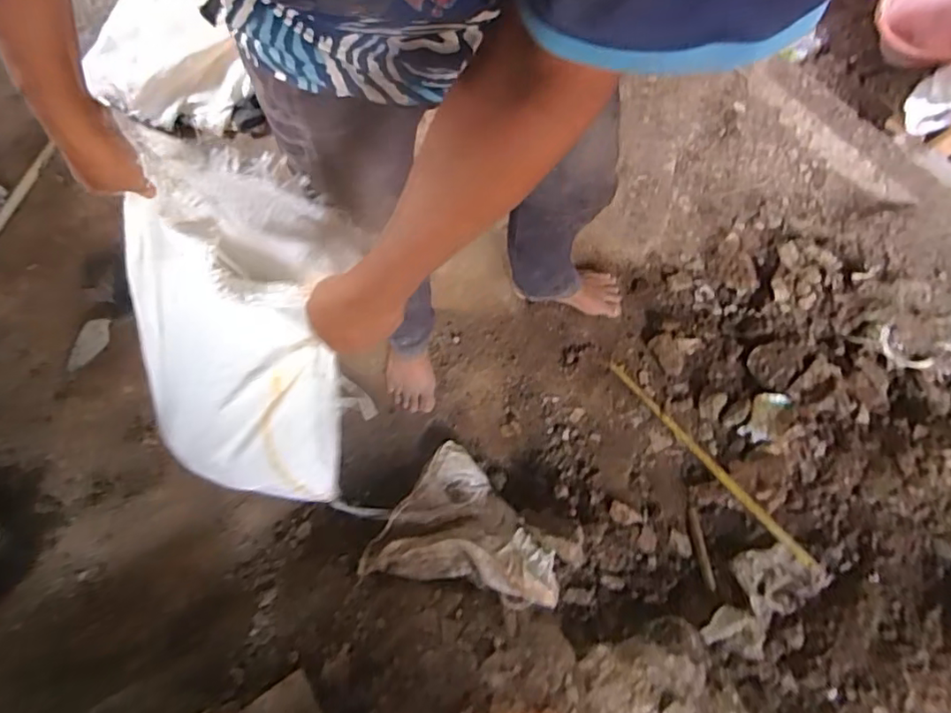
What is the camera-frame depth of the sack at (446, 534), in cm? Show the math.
Edges: (360, 557), (559, 594)
True size across the view: about 34.2 cm
Apparent size = sqrt((559 - 360)^2 + (594 - 557)^2) = 202 px
Focal length: about 560 px
Depth = focal length * true size / apparent size = 560 * 34.2 / 202 = 94.8 cm
